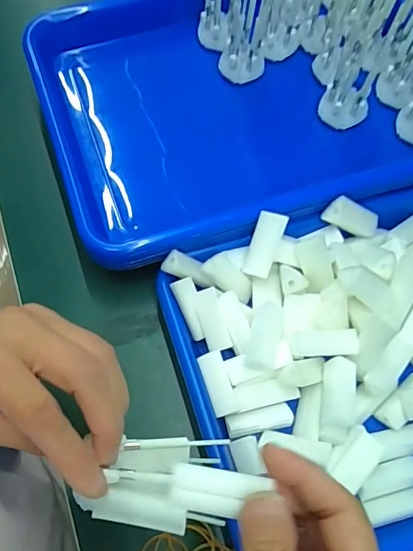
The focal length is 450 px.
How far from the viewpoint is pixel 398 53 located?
16.99 inches

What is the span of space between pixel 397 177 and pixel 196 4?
0.778ft

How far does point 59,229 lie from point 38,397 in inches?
27.28

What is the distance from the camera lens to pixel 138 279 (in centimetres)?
36.8

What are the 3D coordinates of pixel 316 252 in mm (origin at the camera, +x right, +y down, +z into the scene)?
(77, -10, 351)

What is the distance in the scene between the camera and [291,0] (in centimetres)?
45.9

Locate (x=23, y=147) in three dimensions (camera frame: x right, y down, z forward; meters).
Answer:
(-0.300, -0.191, 0.746)

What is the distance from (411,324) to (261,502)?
207 mm

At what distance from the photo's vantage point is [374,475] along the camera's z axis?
0.994 ft

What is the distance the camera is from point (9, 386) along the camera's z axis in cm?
17.6

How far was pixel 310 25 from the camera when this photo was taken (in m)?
0.461

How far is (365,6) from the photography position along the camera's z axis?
45.0 centimetres

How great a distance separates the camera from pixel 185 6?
456 millimetres

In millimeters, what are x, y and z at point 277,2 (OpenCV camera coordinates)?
(54, -220, 449)

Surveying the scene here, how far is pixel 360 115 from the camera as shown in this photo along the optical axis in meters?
0.422
